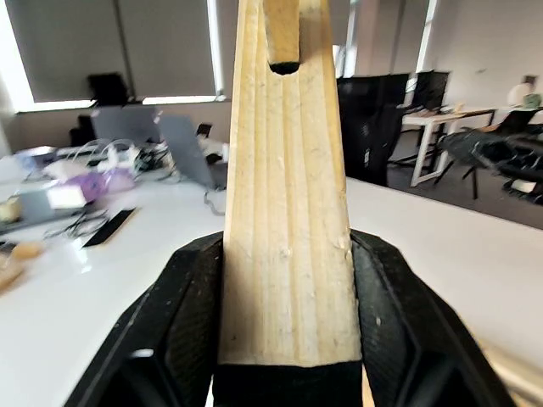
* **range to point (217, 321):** 7.3 cm.
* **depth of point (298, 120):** 9.4 cm.
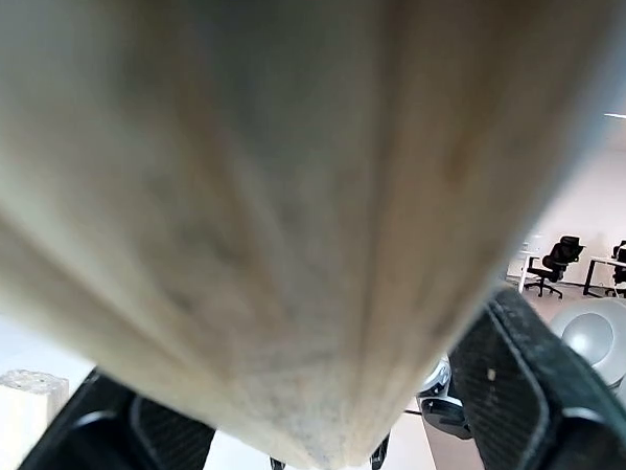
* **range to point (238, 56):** 5.1 cm.
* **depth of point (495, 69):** 5.1 cm.
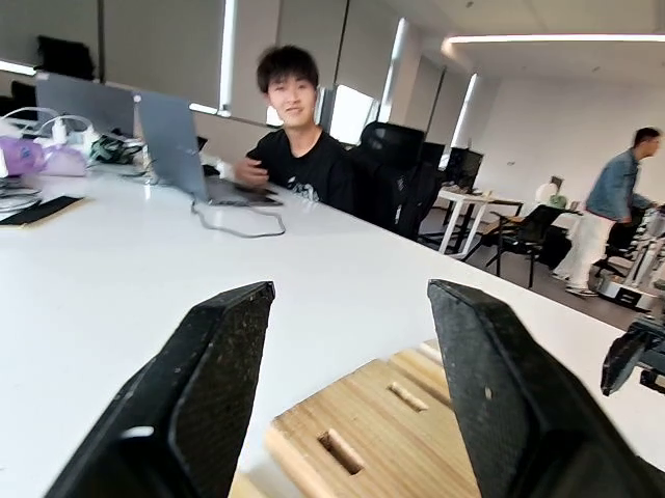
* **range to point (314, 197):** 108.6 cm.
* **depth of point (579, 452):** 5.1 cm.
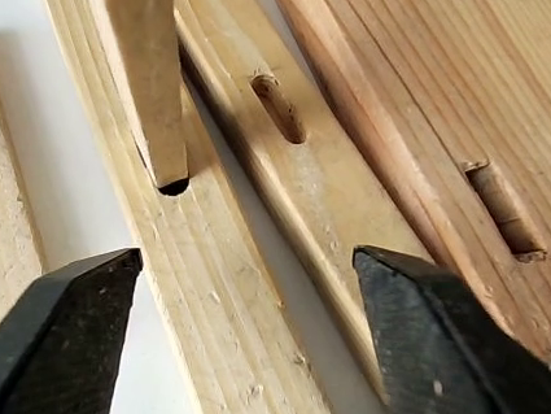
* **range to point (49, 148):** 14.8 cm.
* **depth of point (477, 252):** 13.4 cm.
